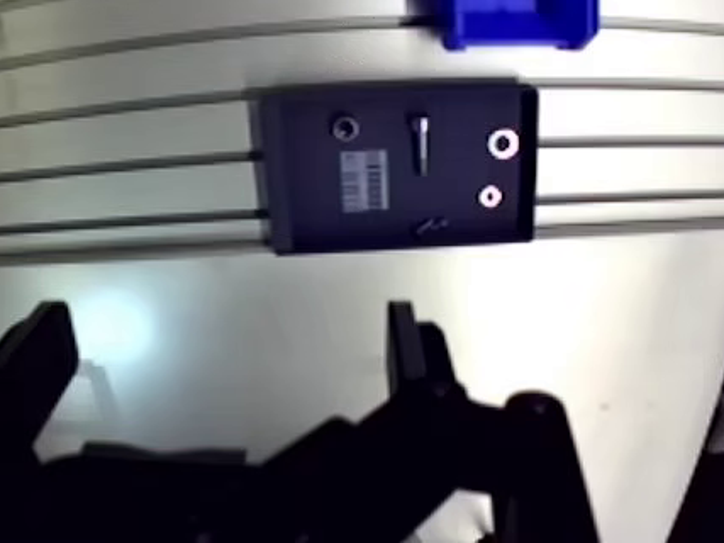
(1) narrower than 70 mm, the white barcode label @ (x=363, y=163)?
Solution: Yes
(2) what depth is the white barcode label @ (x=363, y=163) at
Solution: Estimated at 51.1 cm.
